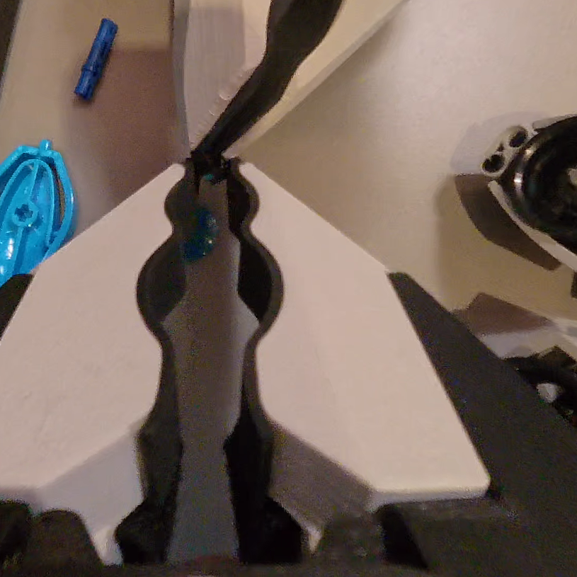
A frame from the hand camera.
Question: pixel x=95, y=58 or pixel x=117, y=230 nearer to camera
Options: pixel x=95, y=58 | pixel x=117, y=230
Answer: pixel x=117, y=230

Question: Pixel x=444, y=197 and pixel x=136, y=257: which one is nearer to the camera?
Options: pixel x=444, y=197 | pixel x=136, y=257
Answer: pixel x=136, y=257

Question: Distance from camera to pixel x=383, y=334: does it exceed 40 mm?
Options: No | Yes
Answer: Yes

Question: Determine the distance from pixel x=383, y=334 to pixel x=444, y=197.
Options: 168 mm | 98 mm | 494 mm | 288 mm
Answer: 98 mm

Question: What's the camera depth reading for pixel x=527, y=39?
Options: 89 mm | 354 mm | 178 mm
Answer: 178 mm

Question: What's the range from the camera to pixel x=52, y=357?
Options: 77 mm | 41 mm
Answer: 77 mm

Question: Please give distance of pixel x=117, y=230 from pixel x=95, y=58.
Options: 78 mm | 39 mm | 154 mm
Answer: 78 mm

